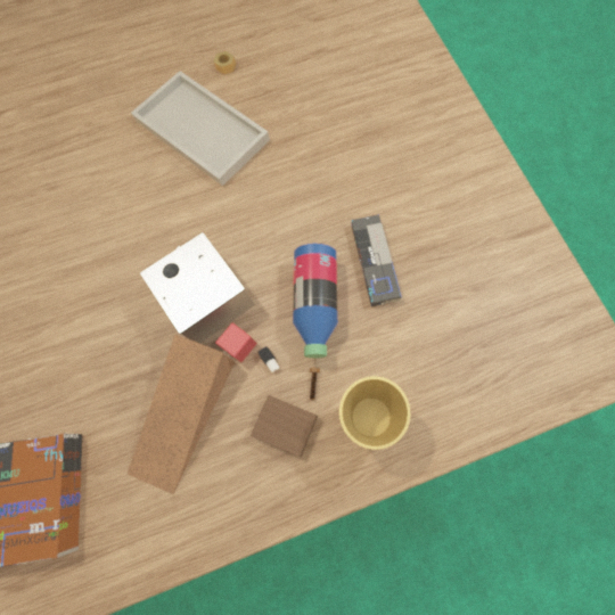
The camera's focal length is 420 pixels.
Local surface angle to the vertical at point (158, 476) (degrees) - 72°
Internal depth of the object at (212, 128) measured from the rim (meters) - 0.013 m
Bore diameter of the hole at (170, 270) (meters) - 0.024 m
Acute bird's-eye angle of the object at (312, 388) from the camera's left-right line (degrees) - 85°
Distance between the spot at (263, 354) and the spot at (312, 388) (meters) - 0.082 m
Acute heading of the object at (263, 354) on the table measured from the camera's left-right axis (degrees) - 57°
